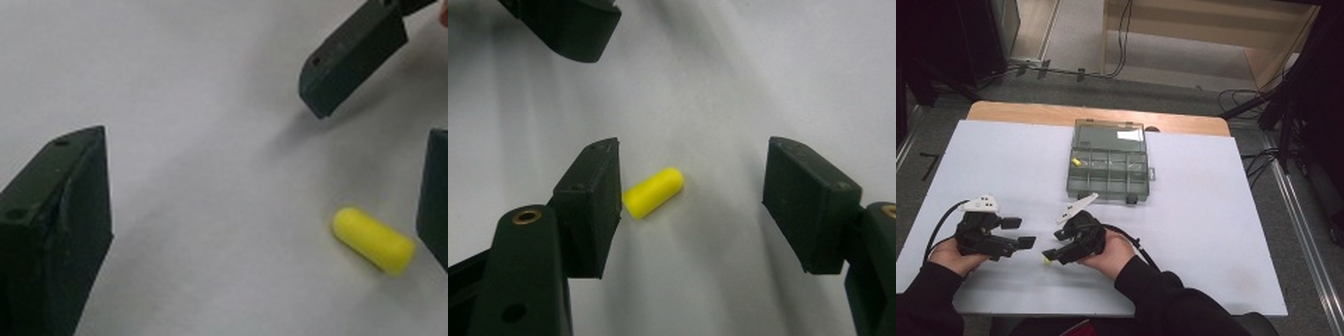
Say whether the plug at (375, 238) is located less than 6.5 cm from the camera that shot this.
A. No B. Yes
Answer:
A
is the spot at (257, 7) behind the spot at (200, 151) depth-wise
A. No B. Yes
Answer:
B
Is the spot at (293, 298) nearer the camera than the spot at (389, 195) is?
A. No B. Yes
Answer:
B
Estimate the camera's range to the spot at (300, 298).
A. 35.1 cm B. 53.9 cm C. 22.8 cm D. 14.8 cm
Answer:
D
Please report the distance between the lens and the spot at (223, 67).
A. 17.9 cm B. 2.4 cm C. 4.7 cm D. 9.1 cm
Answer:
A
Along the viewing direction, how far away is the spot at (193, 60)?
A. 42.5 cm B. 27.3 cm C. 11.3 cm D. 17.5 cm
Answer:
D
